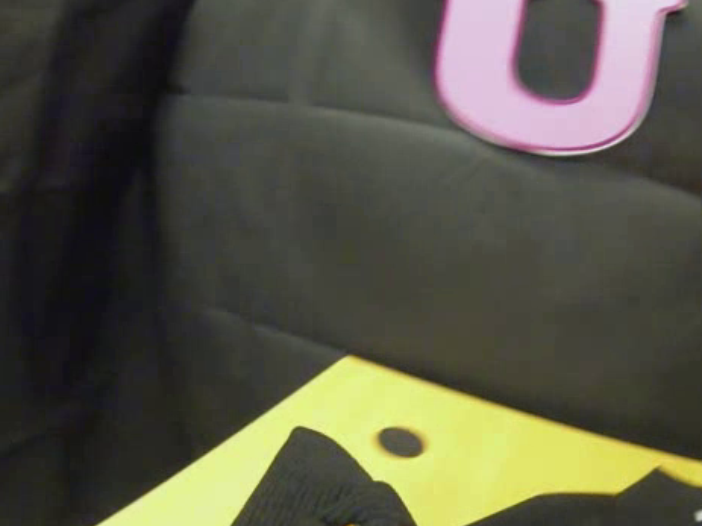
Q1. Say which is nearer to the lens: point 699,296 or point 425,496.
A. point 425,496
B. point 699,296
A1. A.

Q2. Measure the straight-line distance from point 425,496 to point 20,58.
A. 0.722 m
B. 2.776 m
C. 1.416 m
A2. A.

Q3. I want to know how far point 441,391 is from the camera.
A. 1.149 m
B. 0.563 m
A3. B.

